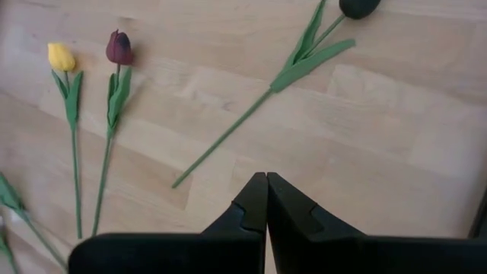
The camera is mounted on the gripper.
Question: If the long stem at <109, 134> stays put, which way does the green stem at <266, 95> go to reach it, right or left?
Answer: left

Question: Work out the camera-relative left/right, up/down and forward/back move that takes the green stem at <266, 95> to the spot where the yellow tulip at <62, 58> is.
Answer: left 0.319 m, up 0.077 m, forward 0.097 m

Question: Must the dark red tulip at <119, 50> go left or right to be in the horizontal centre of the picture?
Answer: right

